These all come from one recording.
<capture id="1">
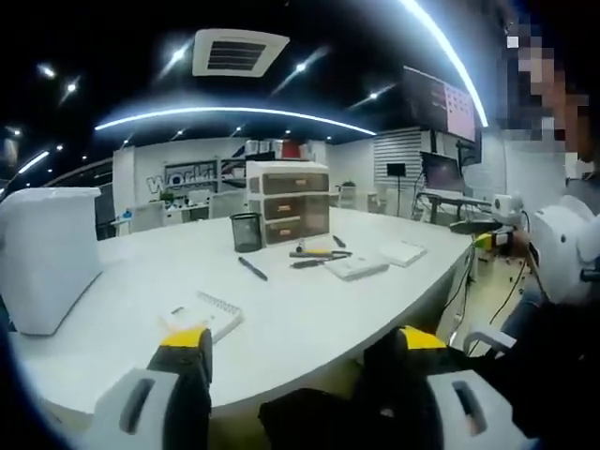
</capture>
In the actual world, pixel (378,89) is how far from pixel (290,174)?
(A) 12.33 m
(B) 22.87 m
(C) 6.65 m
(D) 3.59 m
D
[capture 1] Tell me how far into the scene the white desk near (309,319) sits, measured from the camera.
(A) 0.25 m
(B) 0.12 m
A
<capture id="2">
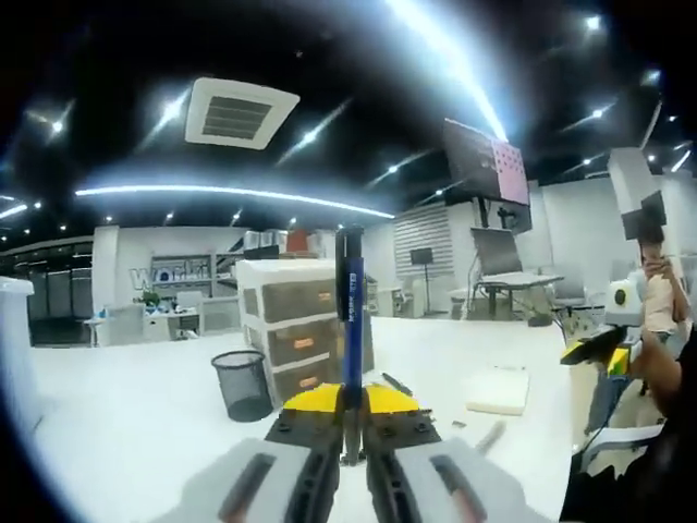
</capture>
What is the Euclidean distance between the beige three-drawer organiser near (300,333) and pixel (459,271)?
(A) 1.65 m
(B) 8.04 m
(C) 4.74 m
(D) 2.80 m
C
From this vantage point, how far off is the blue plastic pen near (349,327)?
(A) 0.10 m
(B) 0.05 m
A
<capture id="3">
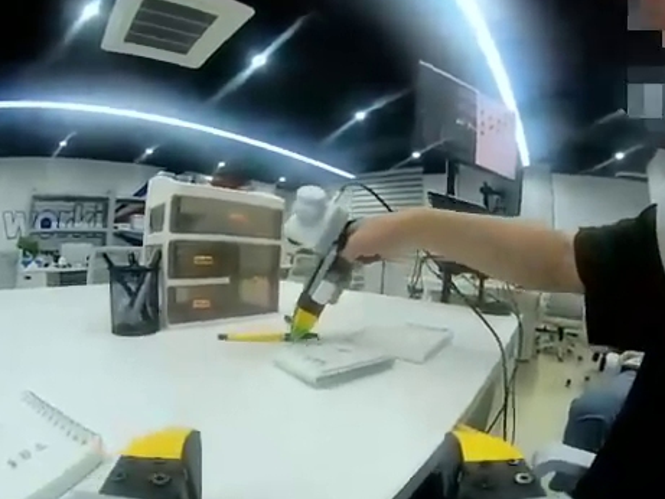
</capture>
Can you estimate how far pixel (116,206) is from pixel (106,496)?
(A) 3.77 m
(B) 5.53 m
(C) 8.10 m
B
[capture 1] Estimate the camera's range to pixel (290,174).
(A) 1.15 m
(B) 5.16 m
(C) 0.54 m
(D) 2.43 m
C
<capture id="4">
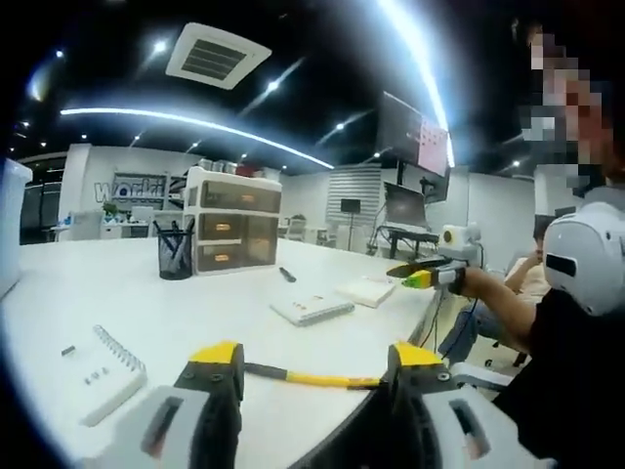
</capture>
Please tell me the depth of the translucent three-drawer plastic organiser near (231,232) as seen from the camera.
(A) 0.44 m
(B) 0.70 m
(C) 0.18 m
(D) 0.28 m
A
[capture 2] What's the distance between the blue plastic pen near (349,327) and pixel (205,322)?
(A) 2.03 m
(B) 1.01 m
A
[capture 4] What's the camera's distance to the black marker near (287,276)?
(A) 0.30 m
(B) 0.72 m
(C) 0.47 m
C
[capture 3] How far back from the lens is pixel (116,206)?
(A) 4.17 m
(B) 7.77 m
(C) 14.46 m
A
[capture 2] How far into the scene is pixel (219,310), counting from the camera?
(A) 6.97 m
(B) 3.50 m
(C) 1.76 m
C
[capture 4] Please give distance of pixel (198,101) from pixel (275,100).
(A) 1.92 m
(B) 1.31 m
B
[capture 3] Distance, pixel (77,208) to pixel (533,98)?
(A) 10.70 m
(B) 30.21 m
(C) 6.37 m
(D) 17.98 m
C
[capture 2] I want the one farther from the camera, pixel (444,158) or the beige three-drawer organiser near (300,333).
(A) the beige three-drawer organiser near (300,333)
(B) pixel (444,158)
B
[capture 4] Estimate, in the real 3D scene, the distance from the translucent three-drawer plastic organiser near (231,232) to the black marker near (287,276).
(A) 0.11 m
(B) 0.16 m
B
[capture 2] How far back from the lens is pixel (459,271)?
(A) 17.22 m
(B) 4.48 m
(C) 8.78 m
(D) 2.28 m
B
